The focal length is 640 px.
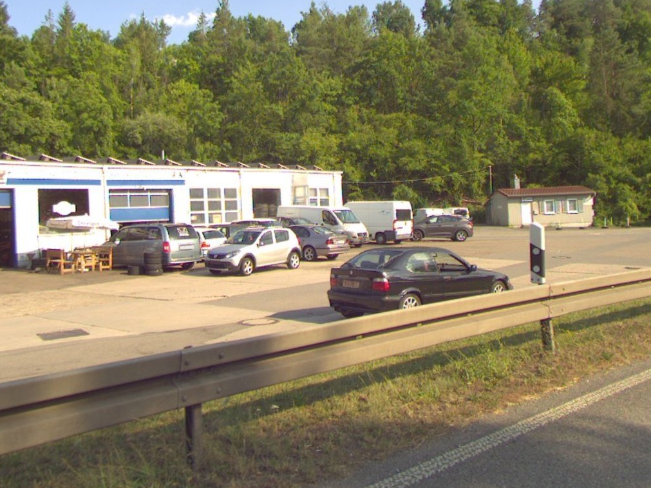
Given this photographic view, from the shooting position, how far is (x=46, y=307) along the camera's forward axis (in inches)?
581

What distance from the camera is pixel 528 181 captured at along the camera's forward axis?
74097 millimetres

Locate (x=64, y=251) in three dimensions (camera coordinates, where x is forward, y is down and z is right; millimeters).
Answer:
(26736, 345, -11256)

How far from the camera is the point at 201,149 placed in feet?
218

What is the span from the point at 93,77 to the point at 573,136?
51.8 meters

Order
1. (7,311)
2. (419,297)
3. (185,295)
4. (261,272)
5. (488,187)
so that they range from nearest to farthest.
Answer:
(419,297)
(7,311)
(185,295)
(261,272)
(488,187)

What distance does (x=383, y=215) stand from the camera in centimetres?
3689

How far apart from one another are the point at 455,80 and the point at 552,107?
533 inches

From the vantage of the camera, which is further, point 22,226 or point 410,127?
point 410,127

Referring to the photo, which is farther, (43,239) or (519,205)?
(519,205)

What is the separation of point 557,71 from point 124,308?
77.9 meters

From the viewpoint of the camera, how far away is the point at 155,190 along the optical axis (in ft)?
109

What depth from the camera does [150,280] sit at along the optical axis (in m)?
20.6

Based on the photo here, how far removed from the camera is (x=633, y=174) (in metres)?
67.6

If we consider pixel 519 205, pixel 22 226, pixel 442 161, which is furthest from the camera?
pixel 442 161

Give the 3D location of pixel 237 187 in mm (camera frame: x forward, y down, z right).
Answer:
(34830, -2983, -4903)

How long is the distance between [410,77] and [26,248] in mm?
59844

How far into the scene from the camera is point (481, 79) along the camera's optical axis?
229 ft

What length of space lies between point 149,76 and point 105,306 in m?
61.5

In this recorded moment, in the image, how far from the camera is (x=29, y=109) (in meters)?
60.1

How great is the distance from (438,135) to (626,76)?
21085 millimetres

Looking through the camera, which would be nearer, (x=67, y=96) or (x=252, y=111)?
(x=67, y=96)

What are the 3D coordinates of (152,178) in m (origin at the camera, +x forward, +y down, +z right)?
(30.42, -3.09, -8.42)
